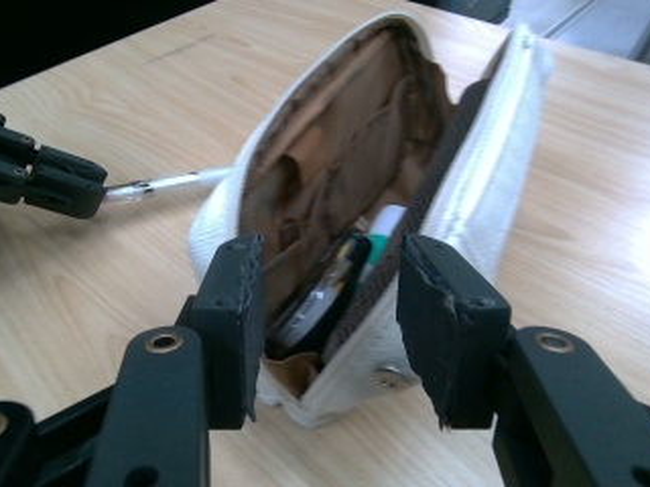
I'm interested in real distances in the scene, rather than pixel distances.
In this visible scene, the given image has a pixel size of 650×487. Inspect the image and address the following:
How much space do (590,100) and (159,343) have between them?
15.96 inches

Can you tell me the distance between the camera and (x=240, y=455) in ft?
0.61

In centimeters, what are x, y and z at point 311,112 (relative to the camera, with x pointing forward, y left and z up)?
(18.7, 0.6, 5.6)

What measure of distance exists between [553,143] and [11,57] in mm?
1059

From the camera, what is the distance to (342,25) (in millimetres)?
475

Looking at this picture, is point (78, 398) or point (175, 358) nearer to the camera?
point (175, 358)

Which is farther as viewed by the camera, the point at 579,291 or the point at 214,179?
the point at 214,179

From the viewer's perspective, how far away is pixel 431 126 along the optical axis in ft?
0.98

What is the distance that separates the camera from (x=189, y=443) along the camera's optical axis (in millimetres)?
50

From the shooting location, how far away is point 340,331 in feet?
0.52

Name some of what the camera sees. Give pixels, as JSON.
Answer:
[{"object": "white-and-green pen", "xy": [386, 224]}]

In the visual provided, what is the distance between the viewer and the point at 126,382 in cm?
5.8

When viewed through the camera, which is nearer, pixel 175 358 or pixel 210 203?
pixel 175 358

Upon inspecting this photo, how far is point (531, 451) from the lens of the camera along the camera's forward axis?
0.07 meters

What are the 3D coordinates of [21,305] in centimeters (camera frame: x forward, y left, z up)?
(23.8, 17.3, -3.5)

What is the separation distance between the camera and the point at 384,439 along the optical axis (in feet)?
0.63

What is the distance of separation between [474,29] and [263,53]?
219mm

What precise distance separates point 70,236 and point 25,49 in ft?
2.94
